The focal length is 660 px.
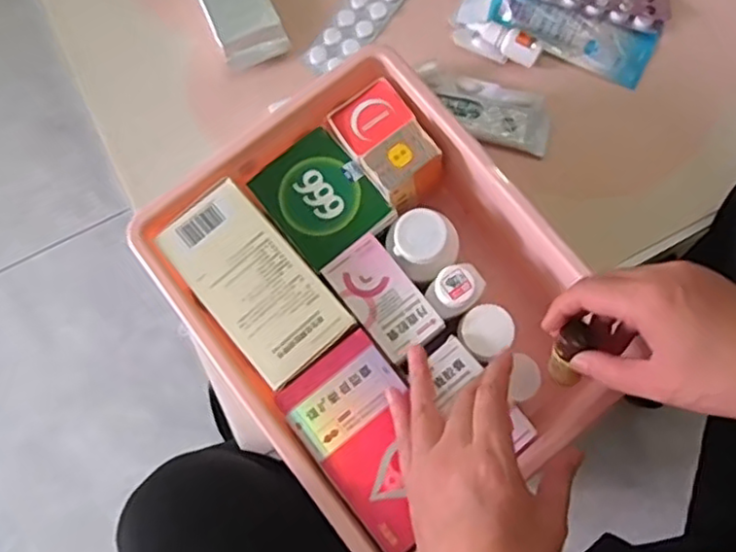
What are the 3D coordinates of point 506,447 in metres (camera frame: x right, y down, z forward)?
(0.075, 0.092, 0.353)

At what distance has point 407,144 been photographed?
47.0 centimetres

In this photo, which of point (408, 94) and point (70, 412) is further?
point (70, 412)

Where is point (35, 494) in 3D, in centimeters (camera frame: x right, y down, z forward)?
(-42.7, 28.1, 89.5)

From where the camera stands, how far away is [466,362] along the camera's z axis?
1.482 feet

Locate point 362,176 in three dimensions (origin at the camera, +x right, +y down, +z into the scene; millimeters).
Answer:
(-4, -75, 491)

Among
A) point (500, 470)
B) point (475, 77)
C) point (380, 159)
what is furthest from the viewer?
point (475, 77)

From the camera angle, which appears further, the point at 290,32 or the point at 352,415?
the point at 290,32

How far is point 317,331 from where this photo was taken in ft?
1.47

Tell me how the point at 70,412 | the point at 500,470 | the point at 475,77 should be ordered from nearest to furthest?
the point at 500,470 → the point at 475,77 → the point at 70,412

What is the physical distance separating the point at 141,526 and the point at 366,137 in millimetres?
298

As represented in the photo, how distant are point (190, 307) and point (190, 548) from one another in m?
0.15

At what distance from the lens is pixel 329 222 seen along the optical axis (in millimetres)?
488

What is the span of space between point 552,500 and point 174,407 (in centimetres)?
62.8

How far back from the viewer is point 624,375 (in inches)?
13.97

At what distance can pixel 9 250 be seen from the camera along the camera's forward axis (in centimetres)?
97.7

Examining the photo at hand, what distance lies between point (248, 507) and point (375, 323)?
14.5 cm

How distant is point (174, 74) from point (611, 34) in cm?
39.6

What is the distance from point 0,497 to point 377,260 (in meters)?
0.71

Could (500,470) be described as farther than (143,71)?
No

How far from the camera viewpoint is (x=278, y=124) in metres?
0.50

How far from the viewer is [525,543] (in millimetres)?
337

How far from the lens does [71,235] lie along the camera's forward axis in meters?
0.97
